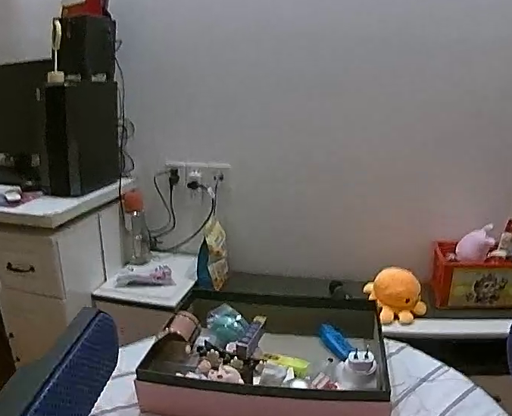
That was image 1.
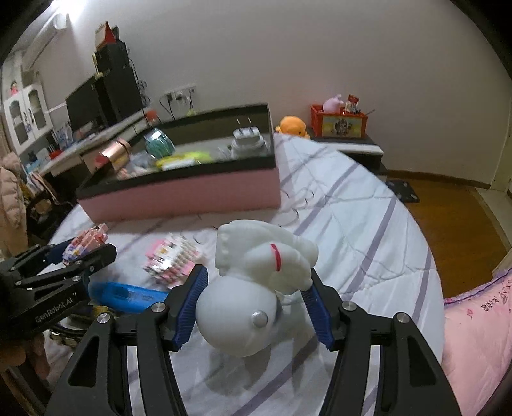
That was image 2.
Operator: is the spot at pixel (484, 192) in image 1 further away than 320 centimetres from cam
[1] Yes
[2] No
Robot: 2
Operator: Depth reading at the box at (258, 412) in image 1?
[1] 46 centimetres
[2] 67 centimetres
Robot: 1
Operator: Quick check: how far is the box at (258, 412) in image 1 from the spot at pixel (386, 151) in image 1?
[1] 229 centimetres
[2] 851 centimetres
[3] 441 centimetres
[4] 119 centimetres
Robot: 4
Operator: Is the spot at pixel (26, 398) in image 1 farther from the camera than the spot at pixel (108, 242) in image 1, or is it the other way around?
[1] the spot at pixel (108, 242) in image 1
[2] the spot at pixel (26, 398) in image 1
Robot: 1
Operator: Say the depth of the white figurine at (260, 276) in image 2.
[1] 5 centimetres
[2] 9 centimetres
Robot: 2
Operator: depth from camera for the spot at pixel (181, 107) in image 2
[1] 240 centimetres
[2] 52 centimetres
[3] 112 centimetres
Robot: 3
